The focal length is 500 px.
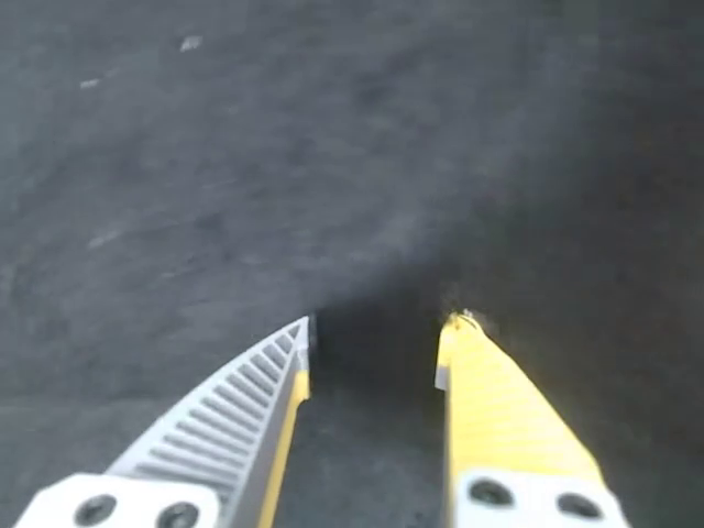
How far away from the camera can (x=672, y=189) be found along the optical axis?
0.388ft

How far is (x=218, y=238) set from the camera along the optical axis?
12.2 cm

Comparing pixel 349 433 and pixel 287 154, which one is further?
pixel 349 433

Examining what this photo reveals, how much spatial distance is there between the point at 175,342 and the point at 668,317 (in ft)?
0.415

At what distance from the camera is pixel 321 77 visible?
0.111 meters

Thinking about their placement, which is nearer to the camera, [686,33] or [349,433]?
[686,33]

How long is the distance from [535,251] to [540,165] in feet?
0.068

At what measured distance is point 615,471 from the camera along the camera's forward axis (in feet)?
0.463

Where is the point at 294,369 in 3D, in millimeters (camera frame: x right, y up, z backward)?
(-10, -25, -111)

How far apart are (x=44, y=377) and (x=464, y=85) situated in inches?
5.11

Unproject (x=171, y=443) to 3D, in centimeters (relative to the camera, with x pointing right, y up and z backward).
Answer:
(-2.9, -3.2, -8.6)

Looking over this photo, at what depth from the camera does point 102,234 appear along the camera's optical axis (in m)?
0.122

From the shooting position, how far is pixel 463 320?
122mm

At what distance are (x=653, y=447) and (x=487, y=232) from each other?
3.15 inches

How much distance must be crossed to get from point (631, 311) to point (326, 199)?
82mm

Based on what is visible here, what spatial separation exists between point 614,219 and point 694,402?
59 mm

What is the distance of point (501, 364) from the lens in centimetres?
10.4

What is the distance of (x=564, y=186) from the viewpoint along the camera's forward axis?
0.118m

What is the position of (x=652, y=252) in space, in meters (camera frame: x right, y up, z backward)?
(0.076, 0.001, -0.123)

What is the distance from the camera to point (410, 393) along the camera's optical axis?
0.441 ft

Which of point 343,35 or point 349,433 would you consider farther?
point 349,433
